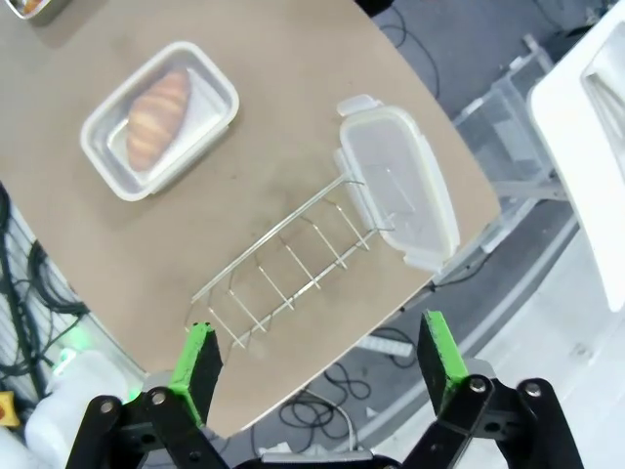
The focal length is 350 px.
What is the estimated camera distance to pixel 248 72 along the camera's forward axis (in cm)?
44.3

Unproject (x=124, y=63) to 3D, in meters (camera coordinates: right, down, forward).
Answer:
(-0.267, -0.254, 0.412)

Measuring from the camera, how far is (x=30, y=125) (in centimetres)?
39.9

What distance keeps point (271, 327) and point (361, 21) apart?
47.2cm

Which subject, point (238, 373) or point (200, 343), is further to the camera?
point (238, 373)

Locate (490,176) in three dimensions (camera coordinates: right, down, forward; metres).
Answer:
(0.802, -0.299, 1.448)

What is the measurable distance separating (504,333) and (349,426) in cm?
87.5

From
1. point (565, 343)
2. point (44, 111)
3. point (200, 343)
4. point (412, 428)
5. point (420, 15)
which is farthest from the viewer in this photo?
point (412, 428)

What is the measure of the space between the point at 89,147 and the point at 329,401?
57.25 inches

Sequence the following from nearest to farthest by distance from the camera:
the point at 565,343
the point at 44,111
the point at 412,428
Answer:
the point at 44,111 < the point at 565,343 < the point at 412,428

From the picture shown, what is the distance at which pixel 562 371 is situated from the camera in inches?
43.55

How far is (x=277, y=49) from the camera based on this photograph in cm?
44.4

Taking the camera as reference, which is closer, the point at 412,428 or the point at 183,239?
the point at 183,239

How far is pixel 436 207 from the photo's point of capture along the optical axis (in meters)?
0.350

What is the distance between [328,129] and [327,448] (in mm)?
1585

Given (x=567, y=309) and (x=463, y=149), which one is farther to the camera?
(x=567, y=309)

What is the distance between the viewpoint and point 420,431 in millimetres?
1430

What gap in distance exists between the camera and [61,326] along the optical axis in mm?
585

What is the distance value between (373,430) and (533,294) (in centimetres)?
105.3

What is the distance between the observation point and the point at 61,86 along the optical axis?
0.399 meters

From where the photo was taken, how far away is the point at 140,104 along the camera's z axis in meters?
0.384

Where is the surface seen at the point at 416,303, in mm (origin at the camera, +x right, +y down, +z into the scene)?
(461, 268, 1520)

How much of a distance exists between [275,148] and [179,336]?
30.1 centimetres
